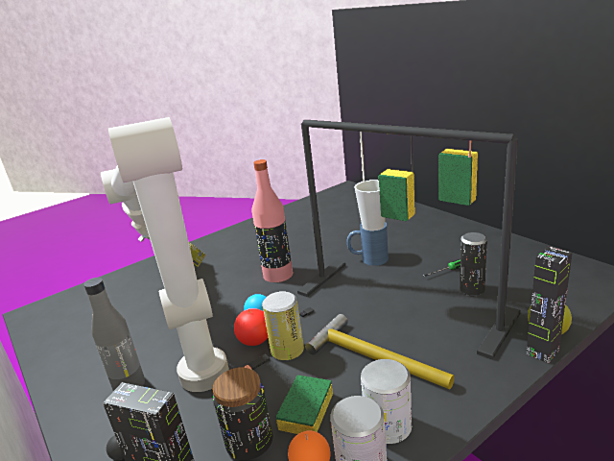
Query: Estimate the camera's range to the sponge at (396, 194). Answer in centimetres.
Result: 93.4
Query: Which is nearest the camera out of the mug at (371, 245) and the can at (390, 396)?
Result: can
Query: What is the depth value of the spot at pixel (550, 298)? Answer in centimetres.
Result: 82.2
Query: The spot at pixel (8, 326) — depth? Answer in centimetres.
Result: 118.9
Query: the spot at pixel (516, 289) or the spot at pixel (565, 284) nearer to camera
Result: spot at pixel (565, 284)
